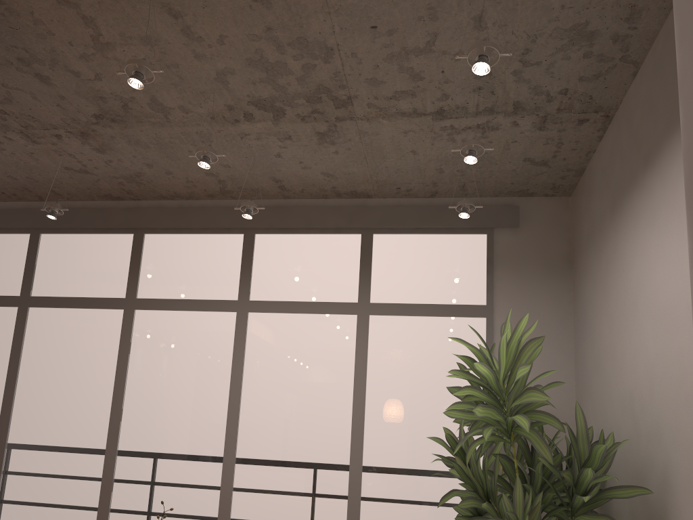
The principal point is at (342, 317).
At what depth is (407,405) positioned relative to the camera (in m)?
4.64

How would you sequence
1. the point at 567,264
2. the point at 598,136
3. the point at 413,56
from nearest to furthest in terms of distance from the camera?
the point at 413,56 → the point at 598,136 → the point at 567,264

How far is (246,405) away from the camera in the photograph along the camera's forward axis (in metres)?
4.84

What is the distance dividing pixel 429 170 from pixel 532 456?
7.31 feet

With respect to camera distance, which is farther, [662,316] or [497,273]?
[497,273]

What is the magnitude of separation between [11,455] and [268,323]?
2465 mm

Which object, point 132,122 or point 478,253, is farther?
point 478,253

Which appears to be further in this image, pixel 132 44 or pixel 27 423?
pixel 27 423

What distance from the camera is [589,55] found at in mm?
3063

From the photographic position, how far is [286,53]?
3.19 m

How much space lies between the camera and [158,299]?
5.14m

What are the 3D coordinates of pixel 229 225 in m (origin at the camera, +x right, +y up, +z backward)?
(-0.97, 0.80, -5.14)

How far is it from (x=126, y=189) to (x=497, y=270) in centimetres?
320

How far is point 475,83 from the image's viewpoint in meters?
3.36

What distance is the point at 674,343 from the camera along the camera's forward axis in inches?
102

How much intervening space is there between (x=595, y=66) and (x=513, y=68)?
42 centimetres

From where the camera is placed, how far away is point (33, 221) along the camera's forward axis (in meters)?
5.45

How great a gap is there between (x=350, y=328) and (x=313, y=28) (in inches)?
94.7

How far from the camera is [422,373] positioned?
4.67 metres

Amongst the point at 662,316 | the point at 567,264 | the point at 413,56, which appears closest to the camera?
the point at 662,316

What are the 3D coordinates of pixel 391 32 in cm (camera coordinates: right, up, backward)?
(25, 142, -297)

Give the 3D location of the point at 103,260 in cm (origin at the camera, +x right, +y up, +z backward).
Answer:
(-212, 51, -531)

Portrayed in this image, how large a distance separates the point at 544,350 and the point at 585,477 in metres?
2.02
